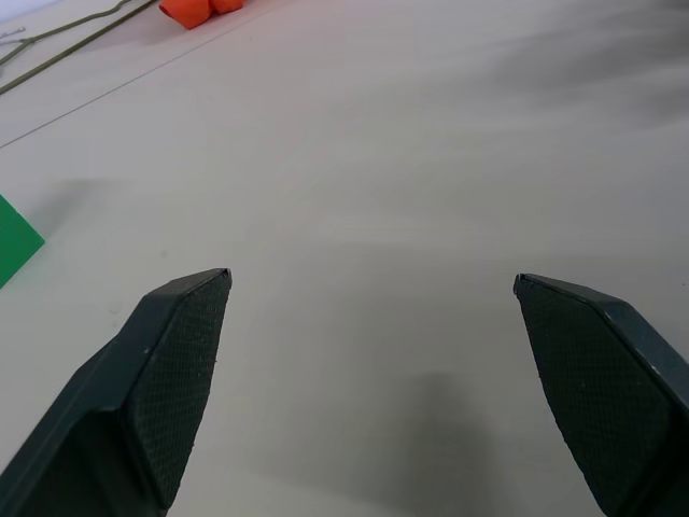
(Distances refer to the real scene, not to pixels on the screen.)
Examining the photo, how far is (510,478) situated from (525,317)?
0.038m

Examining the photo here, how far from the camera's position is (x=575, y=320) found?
78 millimetres

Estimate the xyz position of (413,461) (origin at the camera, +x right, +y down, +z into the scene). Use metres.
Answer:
(0.018, 0.052, 0.109)

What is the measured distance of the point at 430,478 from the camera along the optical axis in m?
0.104

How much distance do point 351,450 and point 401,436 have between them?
0.045 feet

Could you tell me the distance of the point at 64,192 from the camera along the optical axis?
0.268m

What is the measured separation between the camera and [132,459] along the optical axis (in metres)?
0.060

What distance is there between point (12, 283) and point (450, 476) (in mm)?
224

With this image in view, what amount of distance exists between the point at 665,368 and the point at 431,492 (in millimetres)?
63

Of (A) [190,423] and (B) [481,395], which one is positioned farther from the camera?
(B) [481,395]

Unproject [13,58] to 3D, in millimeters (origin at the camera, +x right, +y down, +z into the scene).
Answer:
(-439, -268, 555)

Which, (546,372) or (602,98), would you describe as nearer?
(546,372)

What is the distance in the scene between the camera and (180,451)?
0.070m

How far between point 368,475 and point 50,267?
0.194 m

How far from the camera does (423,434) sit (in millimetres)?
113

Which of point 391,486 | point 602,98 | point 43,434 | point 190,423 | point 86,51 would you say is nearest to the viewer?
point 43,434

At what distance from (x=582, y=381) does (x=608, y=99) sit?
0.605 ft

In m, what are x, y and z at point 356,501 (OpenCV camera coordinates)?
(0.003, 0.060, 0.104)

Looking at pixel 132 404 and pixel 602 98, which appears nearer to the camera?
pixel 132 404

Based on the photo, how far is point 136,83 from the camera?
1.280 ft

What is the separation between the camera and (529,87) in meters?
0.226

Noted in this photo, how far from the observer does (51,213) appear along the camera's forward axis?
25.2 cm

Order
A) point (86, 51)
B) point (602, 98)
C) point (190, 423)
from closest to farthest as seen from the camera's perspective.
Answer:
point (190, 423)
point (602, 98)
point (86, 51)
